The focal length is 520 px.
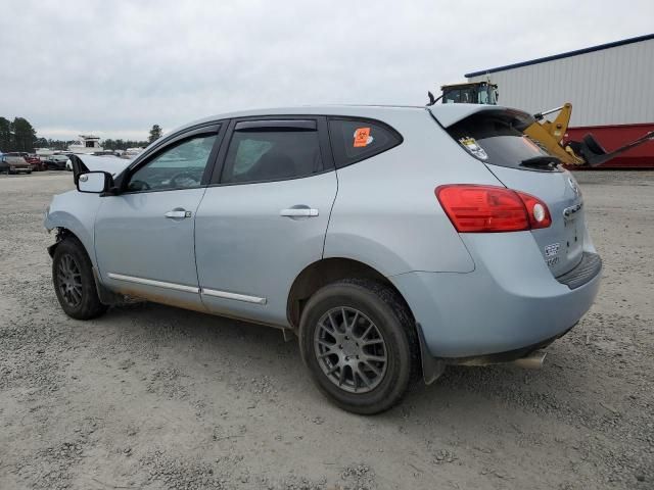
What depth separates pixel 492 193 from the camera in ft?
8.13

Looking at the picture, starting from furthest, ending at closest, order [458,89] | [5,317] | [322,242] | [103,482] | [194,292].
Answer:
[458,89]
[5,317]
[194,292]
[322,242]
[103,482]

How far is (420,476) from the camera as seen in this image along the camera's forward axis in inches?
93.6

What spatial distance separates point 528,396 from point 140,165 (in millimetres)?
3160

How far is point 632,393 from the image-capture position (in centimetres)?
305

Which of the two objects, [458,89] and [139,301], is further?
[458,89]

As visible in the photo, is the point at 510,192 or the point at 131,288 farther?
the point at 131,288

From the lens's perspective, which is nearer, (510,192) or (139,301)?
(510,192)

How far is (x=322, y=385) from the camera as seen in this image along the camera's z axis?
2986 millimetres

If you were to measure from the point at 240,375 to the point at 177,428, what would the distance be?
0.70 metres

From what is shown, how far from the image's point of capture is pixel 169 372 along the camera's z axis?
351 centimetres

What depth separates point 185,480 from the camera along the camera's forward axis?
7.80ft

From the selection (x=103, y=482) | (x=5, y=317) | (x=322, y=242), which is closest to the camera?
(x=103, y=482)

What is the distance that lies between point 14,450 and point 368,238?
82.1 inches

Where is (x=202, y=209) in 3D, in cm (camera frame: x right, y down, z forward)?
(-82, -23, 342)

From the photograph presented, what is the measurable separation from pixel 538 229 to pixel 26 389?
317 centimetres

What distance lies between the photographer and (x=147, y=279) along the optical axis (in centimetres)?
384

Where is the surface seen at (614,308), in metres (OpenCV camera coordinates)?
(2.47, 0.55, 4.45)

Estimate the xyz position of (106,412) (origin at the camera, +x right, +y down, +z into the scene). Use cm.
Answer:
(-126, 96, 298)

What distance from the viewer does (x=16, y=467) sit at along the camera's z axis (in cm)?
249

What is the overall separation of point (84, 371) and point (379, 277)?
7.13 ft

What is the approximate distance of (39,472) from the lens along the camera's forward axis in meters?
2.44

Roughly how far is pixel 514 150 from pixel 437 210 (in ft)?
2.44
